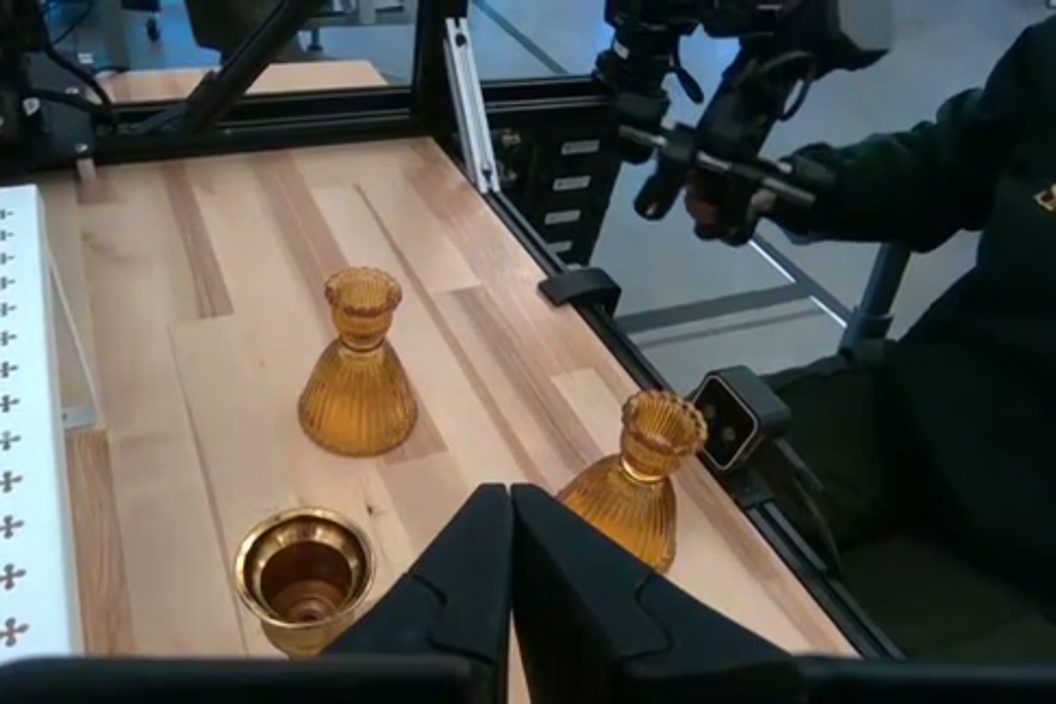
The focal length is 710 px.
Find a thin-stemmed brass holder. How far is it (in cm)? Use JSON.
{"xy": [305, 566], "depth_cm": 18.5}
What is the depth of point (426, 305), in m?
0.55
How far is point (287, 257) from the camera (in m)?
0.57
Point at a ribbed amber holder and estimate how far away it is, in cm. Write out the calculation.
Location: (359, 411)
Edge pixels: (357, 268), (357, 455)
Apparent span = 455 - 268 = 187 px
Actual span ≈ 11.3 cm
Depth = focal length × actual span / apparent span = 710 × 11.3 / 187 = 42.9 cm
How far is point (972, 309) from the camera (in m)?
0.67
